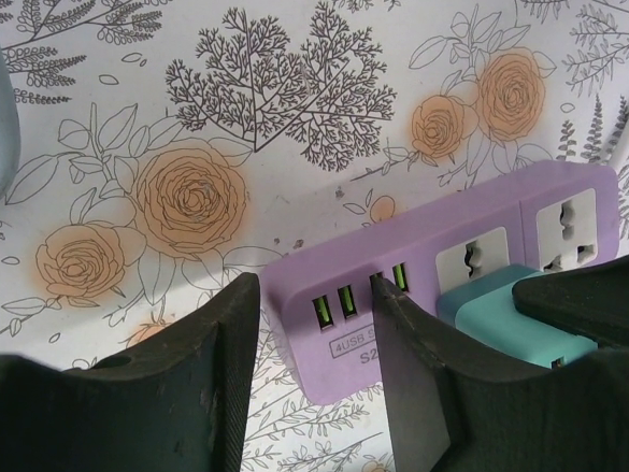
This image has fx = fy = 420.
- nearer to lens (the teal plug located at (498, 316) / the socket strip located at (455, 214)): The teal plug
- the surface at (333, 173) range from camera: 16.7 cm
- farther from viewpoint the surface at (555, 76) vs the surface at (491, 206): The surface at (555, 76)
